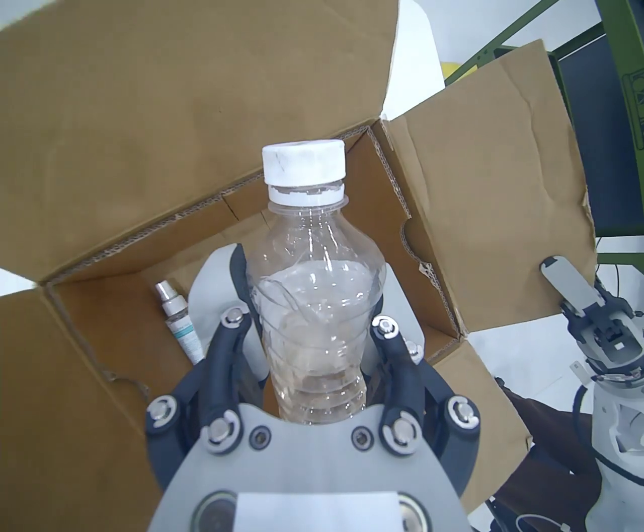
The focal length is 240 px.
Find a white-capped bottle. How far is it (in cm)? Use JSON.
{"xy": [316, 276], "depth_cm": 9.3}
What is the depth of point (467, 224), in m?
0.210
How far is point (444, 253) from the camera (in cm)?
22.8
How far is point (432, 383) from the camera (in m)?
0.079
